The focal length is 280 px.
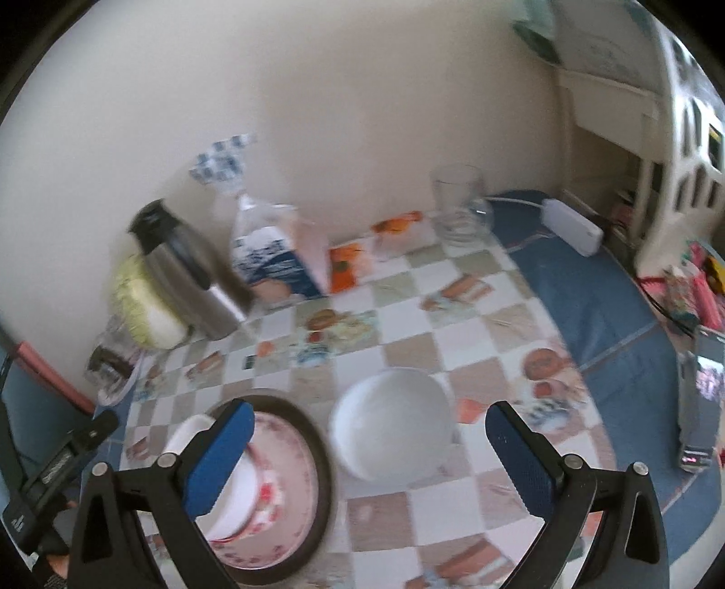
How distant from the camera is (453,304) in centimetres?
36.2

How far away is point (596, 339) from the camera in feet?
0.848

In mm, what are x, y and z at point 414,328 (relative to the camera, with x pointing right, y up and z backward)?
(61, -11, -358)

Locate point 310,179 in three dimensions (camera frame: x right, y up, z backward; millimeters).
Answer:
(-100, 248, -442)

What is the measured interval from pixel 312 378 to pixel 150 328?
363 millimetres

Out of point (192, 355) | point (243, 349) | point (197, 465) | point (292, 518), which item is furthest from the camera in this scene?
point (192, 355)

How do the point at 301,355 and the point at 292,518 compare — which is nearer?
the point at 292,518

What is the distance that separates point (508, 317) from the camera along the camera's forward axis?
1.058ft

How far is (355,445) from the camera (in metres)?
0.253

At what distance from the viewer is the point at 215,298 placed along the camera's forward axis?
432 mm

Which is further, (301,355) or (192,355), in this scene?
(192,355)

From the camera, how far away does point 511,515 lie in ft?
0.616

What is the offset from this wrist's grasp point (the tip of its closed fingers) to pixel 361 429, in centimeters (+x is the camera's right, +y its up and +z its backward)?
(-0.7, -7.4, -13.8)

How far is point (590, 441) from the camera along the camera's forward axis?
19.7 cm

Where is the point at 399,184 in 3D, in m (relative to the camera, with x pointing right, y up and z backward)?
(0.060, 0.249, -0.466)

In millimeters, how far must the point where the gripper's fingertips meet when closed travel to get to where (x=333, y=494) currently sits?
137

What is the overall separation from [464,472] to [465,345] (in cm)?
15.0

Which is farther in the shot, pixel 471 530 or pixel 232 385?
pixel 232 385

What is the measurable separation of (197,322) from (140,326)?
0.136 m

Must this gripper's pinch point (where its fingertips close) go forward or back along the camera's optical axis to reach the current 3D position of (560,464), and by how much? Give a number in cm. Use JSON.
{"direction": "back", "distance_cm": 7.0}

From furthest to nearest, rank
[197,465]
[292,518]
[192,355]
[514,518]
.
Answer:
[192,355]
[292,518]
[514,518]
[197,465]

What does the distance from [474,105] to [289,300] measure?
1.556 ft

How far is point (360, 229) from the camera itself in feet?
1.738

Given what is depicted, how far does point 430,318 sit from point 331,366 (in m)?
0.145

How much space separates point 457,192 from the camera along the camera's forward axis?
1.198 ft

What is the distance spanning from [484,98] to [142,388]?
0.898 m

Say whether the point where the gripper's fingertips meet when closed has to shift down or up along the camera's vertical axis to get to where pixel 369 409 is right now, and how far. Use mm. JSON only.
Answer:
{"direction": "down", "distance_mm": 55}
